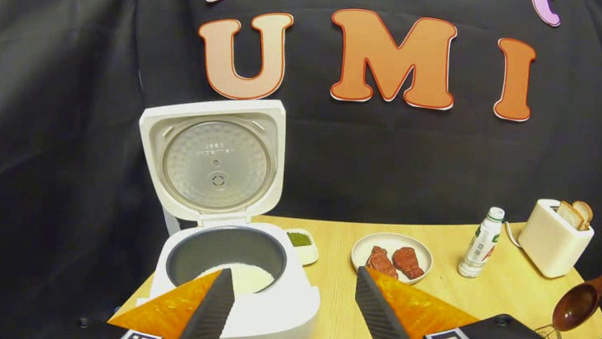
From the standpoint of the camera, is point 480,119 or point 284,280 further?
point 480,119

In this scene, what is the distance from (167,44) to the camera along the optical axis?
2.577 ft

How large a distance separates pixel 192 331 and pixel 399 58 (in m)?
0.74

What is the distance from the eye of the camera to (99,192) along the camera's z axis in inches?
27.46

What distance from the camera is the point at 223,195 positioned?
0.49 m

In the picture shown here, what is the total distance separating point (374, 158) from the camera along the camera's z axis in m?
0.73

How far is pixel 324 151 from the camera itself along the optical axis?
772 mm

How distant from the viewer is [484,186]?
652mm

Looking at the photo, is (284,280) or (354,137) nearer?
(284,280)

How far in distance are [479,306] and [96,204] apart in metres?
1.12

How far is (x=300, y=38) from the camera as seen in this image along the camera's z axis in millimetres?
670

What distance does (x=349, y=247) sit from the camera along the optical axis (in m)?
0.66

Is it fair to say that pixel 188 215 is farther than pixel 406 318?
Yes

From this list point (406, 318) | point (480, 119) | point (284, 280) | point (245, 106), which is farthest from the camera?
point (480, 119)

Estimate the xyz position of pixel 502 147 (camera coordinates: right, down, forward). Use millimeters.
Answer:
(584, -70, 595)

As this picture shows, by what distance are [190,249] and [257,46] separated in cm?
66.2

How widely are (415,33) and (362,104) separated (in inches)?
10.99

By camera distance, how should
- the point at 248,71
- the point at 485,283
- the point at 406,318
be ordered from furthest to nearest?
the point at 248,71 > the point at 485,283 > the point at 406,318

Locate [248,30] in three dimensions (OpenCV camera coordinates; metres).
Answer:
(-0.159, -0.492, 0.700)

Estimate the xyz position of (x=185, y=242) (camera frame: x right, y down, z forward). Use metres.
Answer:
(-0.217, 0.156, 0.443)

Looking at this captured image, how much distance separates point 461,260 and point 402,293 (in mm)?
563

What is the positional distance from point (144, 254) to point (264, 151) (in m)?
0.89

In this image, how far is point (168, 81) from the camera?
84.9 centimetres
